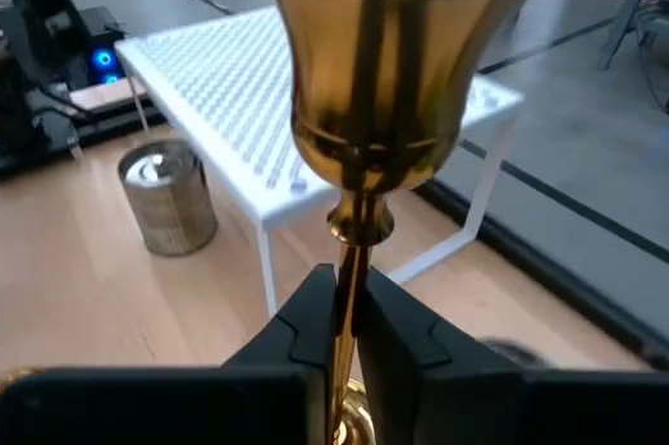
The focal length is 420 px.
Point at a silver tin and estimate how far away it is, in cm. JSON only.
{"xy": [161, 174], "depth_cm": 36.2}
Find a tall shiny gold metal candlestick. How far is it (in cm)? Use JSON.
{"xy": [389, 40], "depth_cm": 6.1}
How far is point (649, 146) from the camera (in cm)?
200.7
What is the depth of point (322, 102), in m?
0.073
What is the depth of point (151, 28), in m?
3.378
